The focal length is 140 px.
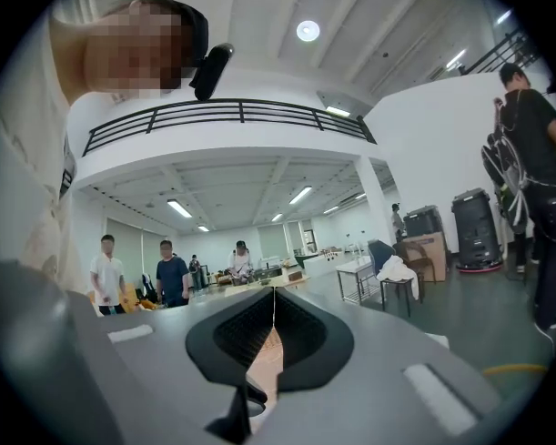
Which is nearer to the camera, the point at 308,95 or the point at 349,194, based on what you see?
the point at 308,95

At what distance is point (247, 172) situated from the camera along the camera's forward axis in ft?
8.90

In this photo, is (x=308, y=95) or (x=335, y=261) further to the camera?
(x=335, y=261)

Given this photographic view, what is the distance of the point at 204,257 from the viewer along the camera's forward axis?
18.217 feet

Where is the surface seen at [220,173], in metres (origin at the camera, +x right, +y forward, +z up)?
(-1.116, 2.508, 0.958)

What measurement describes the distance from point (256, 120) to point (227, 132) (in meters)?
0.73

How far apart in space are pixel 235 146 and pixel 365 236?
5703 millimetres

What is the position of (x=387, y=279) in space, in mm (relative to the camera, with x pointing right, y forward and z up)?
(1182, 1215, -623)

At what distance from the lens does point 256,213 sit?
5.50 m

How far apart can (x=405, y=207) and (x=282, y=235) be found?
470.5 cm

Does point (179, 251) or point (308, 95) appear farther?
point (179, 251)

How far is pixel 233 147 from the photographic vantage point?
161.5cm

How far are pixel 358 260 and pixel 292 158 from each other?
2.16m

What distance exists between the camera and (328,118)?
2.58 meters

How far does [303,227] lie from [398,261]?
4643mm

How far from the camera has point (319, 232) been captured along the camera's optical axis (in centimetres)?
576.5

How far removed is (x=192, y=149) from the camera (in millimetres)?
1441

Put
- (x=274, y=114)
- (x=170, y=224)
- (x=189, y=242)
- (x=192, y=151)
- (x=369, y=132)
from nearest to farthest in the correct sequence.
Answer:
1. (x=192, y=151)
2. (x=274, y=114)
3. (x=369, y=132)
4. (x=170, y=224)
5. (x=189, y=242)

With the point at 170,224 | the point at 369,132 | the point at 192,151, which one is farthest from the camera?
the point at 170,224

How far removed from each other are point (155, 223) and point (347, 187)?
7.09 m

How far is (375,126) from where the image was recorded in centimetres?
258.8

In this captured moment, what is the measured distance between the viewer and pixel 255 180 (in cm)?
312.4

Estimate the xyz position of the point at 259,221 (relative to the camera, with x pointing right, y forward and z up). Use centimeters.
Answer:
(-77.9, 588.8, 3.9)
